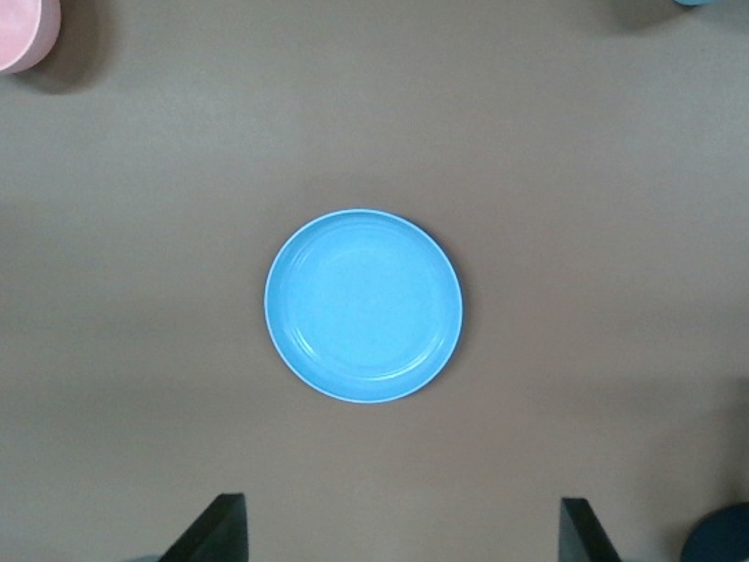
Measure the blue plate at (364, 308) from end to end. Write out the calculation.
Real size ≈ 20.1 cm
Edges: (265, 305), (462, 305)
Size in pixels = 462 - 265 = 197 px
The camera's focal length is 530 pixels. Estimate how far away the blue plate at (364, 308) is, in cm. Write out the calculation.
Distance = focal length * real size / size in pixels = 530 * 20.1 / 197 = 54.1 cm
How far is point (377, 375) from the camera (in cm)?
56.6
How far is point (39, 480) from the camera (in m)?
0.621
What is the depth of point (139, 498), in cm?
62.1
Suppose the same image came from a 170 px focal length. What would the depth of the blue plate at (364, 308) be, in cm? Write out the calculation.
Distance = focal length * real size / size in pixels = 170 * 20.1 / 197 = 17.3 cm
